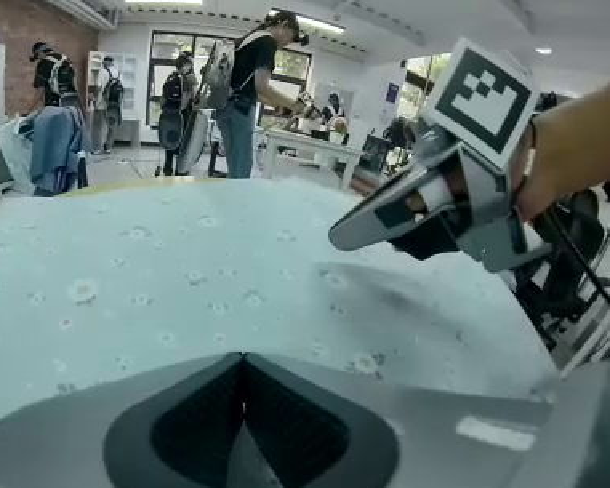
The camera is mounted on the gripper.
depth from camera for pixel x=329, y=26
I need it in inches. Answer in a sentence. It's about 121 inches away.
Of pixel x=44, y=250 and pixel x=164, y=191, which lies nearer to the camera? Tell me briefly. Closer: pixel x=44, y=250
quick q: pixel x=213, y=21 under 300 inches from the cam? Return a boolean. true
